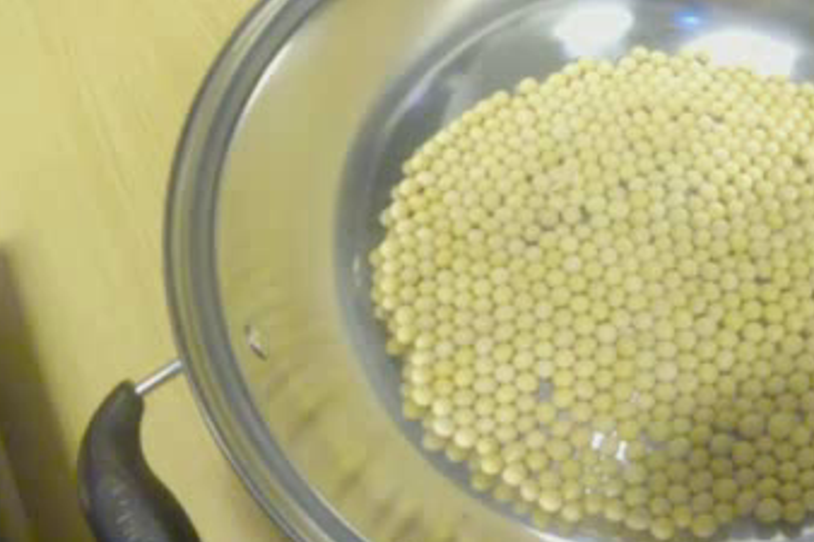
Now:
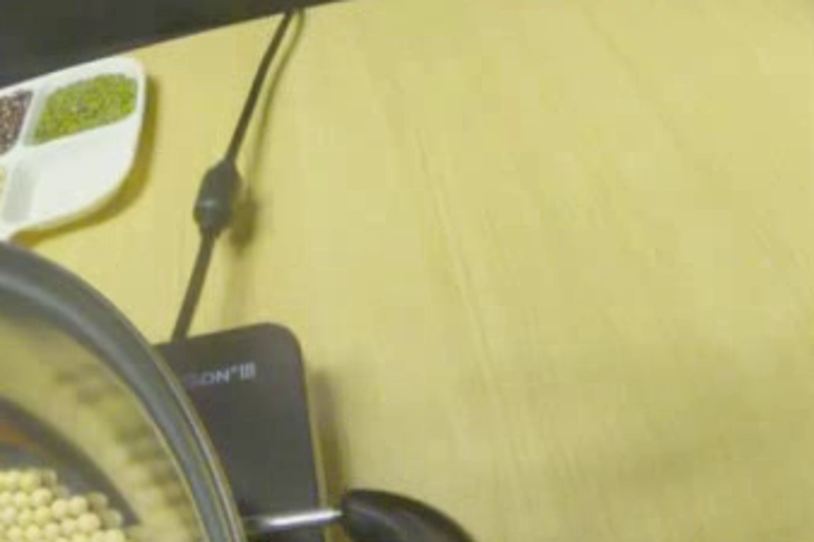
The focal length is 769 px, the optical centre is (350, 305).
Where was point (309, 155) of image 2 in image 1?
out of view
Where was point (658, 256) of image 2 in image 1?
hidden
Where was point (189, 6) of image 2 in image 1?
out of view
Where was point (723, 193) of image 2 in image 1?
out of view
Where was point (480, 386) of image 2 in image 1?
[134, 215]
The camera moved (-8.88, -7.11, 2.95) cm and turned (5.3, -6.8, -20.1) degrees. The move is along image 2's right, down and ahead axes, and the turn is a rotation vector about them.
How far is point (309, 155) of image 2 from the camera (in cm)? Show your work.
Same point in image 1: out of view, so can't triangulate
Estimated depth ~ 40.2 cm
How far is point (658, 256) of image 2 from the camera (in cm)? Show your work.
Same point in image 1: hidden, so can't triangulate
Estimated depth ~ 31.6 cm
